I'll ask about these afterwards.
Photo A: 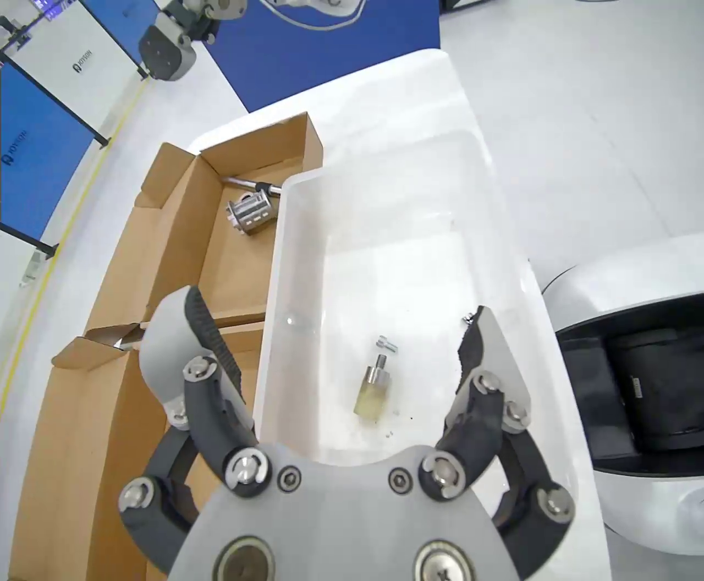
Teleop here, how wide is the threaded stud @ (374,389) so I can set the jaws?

1.0 inches.

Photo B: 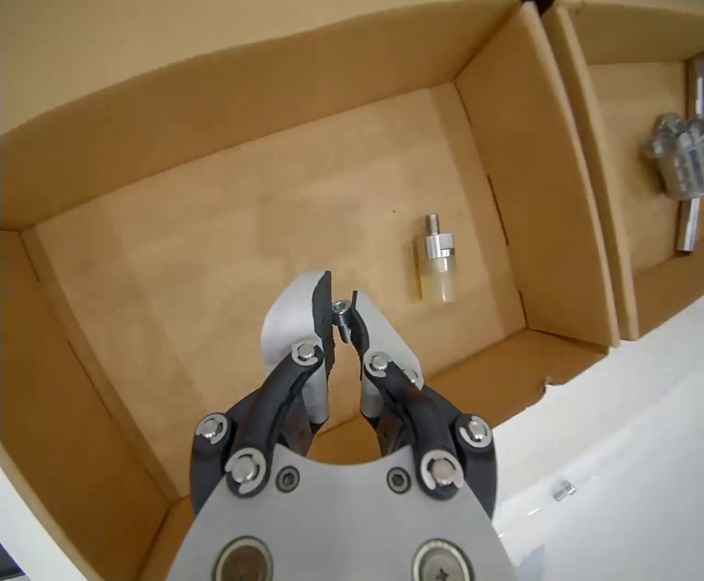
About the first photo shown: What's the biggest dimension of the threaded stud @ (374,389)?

2.5 inches.

